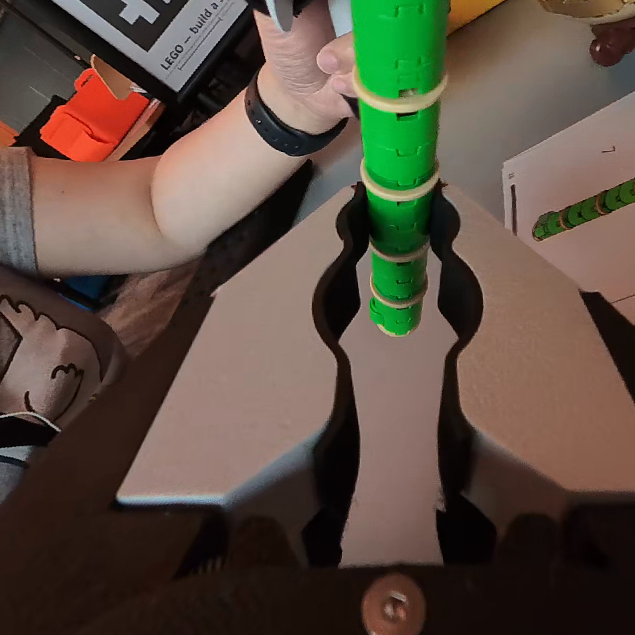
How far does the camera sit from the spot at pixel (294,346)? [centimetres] 8.8 cm
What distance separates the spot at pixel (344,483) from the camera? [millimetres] 219 mm
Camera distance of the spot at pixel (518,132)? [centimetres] 24.7 cm
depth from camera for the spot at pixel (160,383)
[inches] 3.4 in
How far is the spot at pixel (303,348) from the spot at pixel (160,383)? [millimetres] 21 mm
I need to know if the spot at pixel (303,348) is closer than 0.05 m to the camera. No
